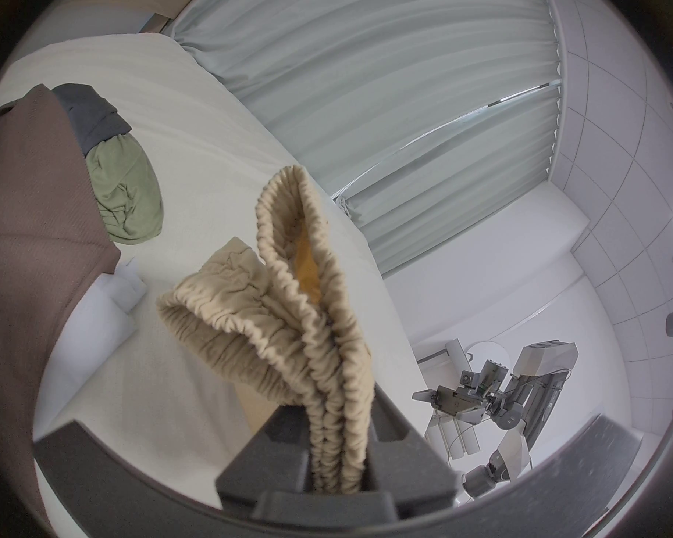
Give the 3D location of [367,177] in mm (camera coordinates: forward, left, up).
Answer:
(1283, -221, 655)

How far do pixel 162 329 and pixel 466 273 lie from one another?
7.970ft

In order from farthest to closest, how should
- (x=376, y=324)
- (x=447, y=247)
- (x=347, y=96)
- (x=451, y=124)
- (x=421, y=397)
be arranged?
(x=447, y=247) → (x=451, y=124) → (x=347, y=96) → (x=376, y=324) → (x=421, y=397)

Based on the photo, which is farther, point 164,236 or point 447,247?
point 447,247

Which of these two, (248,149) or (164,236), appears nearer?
(164,236)

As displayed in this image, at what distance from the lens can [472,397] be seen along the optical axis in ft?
0.846

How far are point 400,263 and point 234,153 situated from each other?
6.944 feet

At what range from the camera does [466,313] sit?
1.911 meters

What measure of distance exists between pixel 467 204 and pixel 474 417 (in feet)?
6.658

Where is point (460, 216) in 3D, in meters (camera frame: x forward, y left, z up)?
(1.793, -1.330, 0.563)

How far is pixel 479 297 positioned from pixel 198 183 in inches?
97.17

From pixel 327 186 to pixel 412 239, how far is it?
1115mm

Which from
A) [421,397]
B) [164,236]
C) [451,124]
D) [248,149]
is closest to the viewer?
[164,236]

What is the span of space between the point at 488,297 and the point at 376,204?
1.652m

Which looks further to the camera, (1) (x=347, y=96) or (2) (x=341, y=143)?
(2) (x=341, y=143)

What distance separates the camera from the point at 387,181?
4.402ft

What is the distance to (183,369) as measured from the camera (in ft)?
0.453

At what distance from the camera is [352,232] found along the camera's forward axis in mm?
1338

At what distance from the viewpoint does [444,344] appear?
2100mm

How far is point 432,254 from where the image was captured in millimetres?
2128

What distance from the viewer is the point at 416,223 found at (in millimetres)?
1760

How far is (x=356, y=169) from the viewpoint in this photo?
1211mm

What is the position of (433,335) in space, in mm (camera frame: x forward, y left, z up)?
(2149, -1208, -822)
